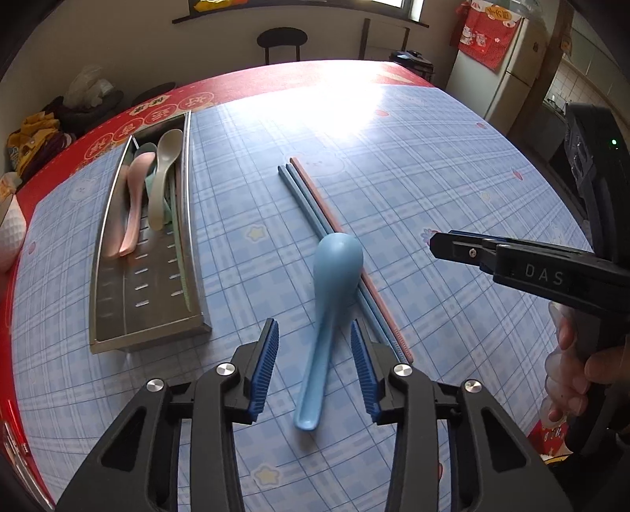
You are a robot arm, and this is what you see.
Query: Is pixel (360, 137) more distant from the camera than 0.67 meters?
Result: no
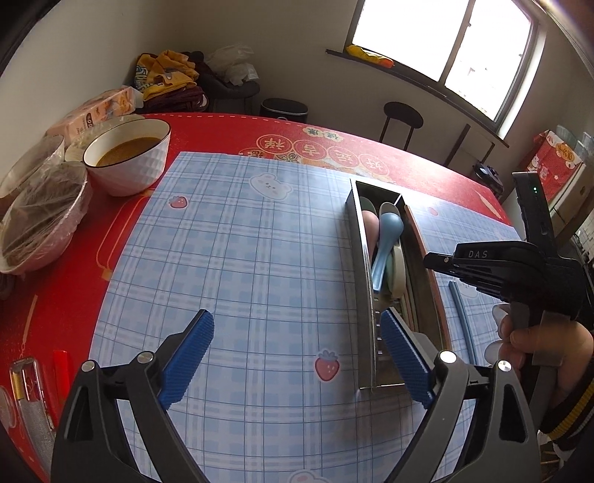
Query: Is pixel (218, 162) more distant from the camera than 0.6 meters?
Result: no
